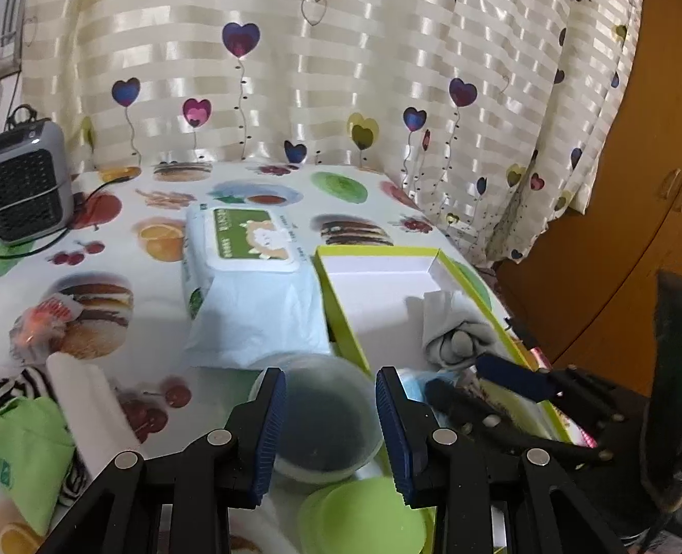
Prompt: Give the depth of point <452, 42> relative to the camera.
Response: 47.8 cm

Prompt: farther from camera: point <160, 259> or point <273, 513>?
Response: point <160, 259>

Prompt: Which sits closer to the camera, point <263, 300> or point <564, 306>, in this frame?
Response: point <263, 300>

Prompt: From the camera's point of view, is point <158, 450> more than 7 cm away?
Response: yes

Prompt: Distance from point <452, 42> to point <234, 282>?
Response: 62.8 cm

